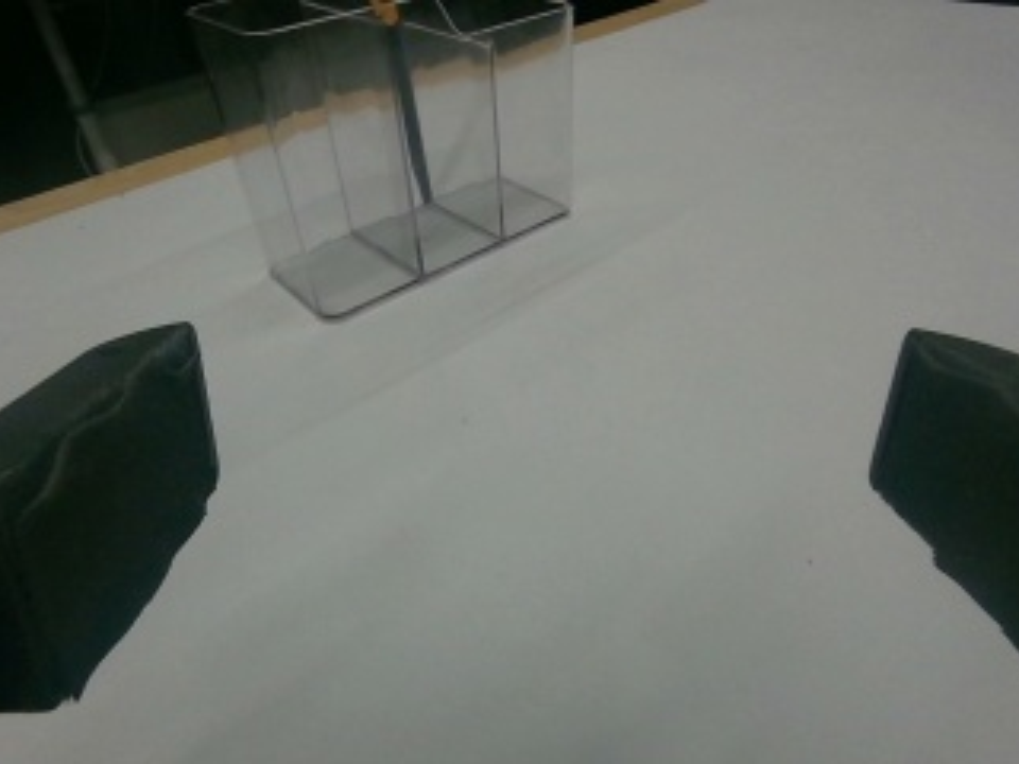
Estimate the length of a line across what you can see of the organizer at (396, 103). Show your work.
True size ~ 13.2 cm
Edges: (237, 159), (568, 159)
Apparent size = 568 - 237 = 331 px
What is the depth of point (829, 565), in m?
0.17
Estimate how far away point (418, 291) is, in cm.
27.4
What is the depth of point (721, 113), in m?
0.40
